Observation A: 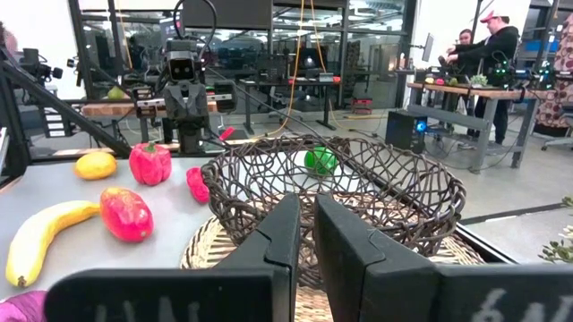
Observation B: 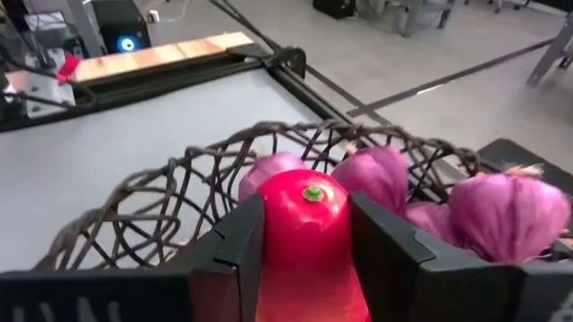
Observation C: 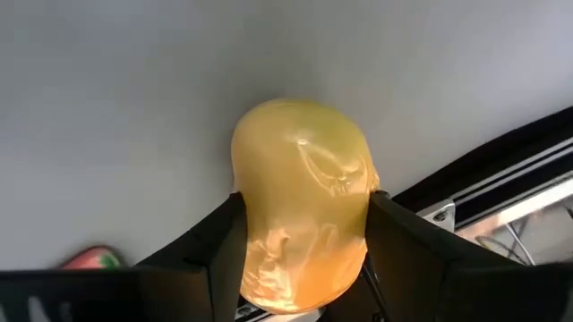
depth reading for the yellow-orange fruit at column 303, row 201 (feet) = 0.3
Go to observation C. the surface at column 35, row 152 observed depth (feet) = 0.3
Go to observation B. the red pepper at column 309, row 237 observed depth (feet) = 0.3
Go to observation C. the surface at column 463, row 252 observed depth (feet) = 0.2
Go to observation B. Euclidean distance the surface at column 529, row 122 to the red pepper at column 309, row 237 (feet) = 7.7
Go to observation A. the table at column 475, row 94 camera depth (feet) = 9.2
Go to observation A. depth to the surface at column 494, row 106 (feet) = 9.1
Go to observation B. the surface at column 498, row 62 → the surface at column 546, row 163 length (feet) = 4.3
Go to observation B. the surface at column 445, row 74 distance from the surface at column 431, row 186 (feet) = 8.1
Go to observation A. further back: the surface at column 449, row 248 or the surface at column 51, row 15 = surface at column 51, row 15
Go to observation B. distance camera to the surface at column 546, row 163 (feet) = 5.1
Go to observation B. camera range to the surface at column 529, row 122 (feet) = 6.0
